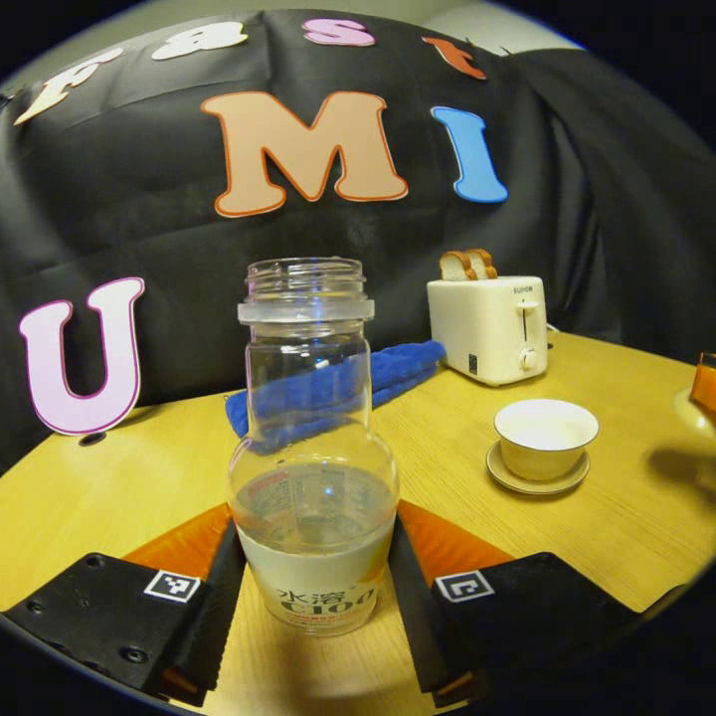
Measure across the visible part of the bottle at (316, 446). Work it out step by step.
True span ≈ 4.8 cm
Edge pixels: (239, 446), (386, 446)
Apparent span = 386 − 239 = 147 px
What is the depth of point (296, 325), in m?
0.08
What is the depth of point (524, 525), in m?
0.16
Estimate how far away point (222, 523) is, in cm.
10.9
